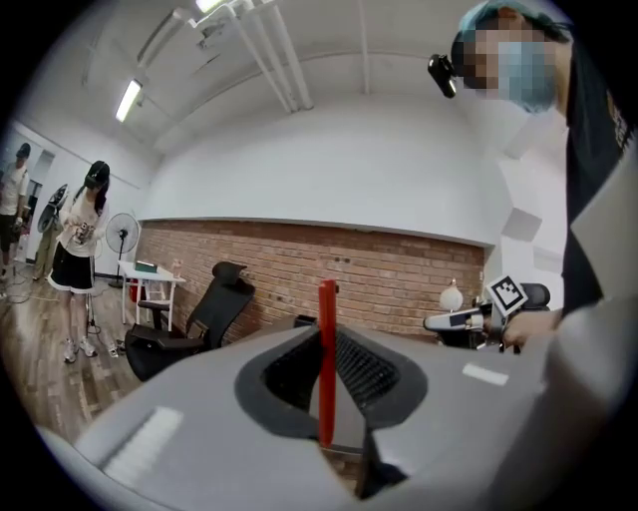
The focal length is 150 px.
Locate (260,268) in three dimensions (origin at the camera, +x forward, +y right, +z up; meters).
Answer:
(1.165, -0.493, -0.125)

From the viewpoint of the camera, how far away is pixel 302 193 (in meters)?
1.054

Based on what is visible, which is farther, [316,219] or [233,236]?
[233,236]

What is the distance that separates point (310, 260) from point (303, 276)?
12.7cm

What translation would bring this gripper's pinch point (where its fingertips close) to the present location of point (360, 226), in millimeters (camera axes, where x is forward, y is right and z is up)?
(839, 246, 233)

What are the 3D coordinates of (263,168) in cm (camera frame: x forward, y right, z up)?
(119.8, -52.1, 77.3)

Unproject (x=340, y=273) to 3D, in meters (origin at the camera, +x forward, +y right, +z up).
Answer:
(1.027, 0.132, -0.141)

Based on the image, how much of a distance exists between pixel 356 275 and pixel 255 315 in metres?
0.847

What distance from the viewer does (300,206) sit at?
103.8cm

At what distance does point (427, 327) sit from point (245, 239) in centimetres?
137.3

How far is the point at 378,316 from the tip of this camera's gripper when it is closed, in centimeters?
96.2

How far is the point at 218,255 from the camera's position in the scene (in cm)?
129.1

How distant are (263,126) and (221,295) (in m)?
1.823

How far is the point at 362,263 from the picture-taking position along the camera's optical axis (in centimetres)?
100.8

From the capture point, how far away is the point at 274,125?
51.55 inches

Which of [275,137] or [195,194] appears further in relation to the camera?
[195,194]

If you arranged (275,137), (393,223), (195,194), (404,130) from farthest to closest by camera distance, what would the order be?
(195,194) > (275,137) > (404,130) > (393,223)

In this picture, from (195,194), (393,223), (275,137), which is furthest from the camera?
(195,194)

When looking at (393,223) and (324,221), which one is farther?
(324,221)

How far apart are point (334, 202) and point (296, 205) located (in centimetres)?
27.5

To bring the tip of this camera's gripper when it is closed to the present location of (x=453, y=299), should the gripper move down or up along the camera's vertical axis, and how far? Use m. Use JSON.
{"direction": "down", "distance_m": 0.203}

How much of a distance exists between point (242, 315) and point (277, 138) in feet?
5.562

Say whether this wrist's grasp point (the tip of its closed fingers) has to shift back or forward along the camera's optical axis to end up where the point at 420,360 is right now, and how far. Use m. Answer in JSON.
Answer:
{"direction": "back", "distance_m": 0.059}

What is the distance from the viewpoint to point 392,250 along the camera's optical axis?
0.980m

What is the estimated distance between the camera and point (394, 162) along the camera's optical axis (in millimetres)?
942

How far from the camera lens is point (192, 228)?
1474mm

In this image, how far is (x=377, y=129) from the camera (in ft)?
3.359
